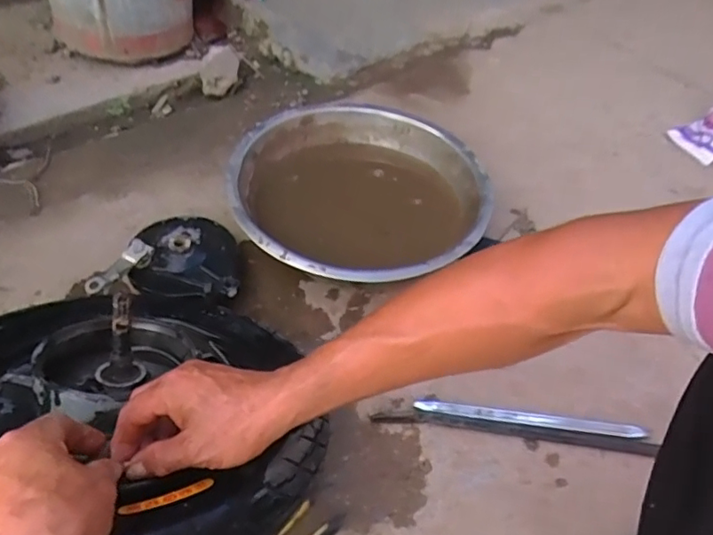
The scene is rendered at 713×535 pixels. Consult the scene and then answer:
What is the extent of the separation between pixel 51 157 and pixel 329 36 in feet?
2.079

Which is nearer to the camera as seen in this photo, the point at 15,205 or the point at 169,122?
the point at 15,205

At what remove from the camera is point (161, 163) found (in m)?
0.978

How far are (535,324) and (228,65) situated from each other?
3.330 feet

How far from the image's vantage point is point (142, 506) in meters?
0.399

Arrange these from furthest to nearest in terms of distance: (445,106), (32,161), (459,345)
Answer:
(445,106)
(32,161)
(459,345)

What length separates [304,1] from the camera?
3.934 ft

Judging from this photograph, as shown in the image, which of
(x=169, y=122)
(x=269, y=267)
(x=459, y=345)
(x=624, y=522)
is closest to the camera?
(x=459, y=345)

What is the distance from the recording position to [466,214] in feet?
2.784

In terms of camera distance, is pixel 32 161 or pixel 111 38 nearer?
pixel 32 161

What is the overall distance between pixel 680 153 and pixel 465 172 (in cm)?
54.0

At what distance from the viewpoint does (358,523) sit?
58.7 centimetres

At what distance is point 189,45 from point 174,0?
0.109 m

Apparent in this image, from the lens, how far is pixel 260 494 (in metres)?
0.428

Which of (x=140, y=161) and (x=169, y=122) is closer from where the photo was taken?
(x=140, y=161)

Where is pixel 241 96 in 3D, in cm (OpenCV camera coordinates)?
(-24.4, -36.5, 117.5)

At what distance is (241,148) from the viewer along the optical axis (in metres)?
0.834

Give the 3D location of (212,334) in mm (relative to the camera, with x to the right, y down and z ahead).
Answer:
(-165, 78, 635)

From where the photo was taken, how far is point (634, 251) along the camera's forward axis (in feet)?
0.991

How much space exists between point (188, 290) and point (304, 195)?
0.287 m

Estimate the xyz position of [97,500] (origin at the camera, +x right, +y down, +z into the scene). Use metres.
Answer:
(-0.147, 0.132, 0.314)

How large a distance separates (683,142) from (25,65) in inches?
53.26

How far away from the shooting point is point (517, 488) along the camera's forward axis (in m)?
0.632
